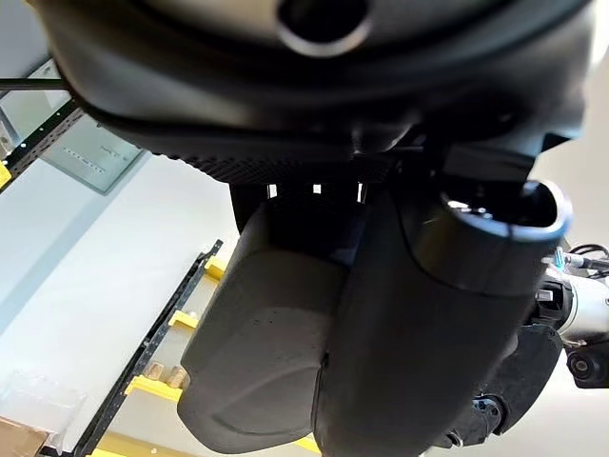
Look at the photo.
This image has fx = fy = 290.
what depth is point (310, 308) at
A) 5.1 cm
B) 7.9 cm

B

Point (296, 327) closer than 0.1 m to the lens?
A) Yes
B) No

A

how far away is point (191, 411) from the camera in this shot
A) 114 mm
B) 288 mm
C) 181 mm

A

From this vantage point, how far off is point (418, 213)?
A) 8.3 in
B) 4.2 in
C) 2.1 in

C

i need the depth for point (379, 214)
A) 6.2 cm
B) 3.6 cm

A

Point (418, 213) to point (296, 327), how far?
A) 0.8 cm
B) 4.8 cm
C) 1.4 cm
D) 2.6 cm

B

